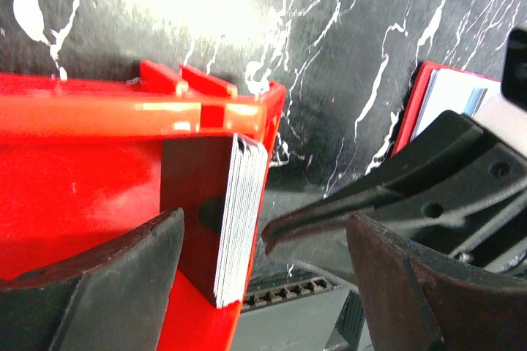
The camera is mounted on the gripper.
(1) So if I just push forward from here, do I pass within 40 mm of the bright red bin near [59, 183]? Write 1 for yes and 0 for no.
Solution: 0
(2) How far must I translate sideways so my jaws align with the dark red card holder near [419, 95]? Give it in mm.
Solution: right 121
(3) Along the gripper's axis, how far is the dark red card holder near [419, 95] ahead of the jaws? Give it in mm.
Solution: 127
